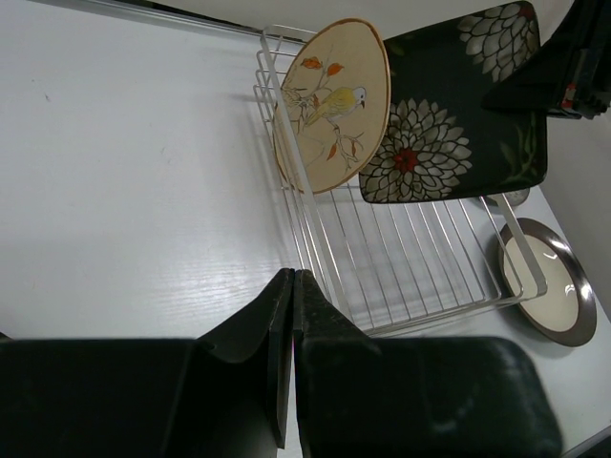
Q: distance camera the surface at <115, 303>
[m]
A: Approx. 0.356 m
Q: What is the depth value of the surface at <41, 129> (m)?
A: Approx. 0.393 m
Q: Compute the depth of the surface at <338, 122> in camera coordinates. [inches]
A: Approx. 17.1 in
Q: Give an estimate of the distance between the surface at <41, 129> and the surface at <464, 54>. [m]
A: Approx. 0.454 m
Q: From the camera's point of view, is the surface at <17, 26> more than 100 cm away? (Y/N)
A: N
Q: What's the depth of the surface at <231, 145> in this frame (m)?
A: Approx. 0.491 m
